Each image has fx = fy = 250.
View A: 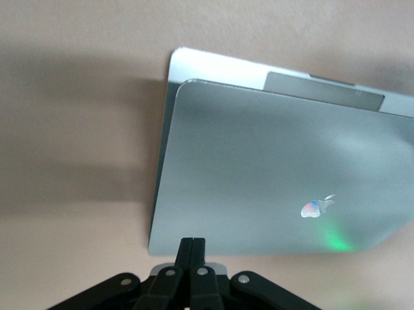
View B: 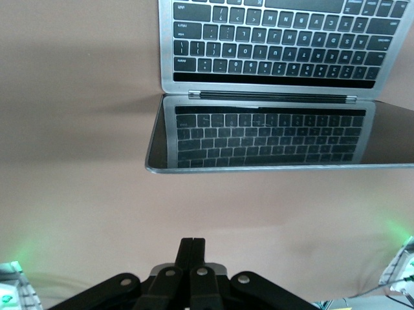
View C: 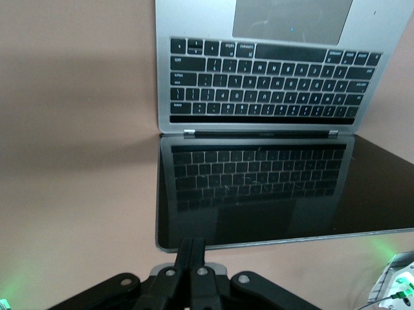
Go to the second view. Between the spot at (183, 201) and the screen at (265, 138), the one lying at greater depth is the spot at (183, 201).
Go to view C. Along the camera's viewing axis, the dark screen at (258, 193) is 22.7cm out.
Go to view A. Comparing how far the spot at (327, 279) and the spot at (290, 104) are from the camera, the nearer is the spot at (290, 104).
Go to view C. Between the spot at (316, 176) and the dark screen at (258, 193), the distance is 7.8cm.
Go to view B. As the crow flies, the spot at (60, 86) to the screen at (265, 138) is 25.1cm.
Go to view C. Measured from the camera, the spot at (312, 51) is 31.4cm away.
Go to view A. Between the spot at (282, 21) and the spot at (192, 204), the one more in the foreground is the spot at (282, 21).
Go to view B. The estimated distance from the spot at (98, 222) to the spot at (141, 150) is 16.6cm.
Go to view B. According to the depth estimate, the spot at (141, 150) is 36.2cm from the camera.
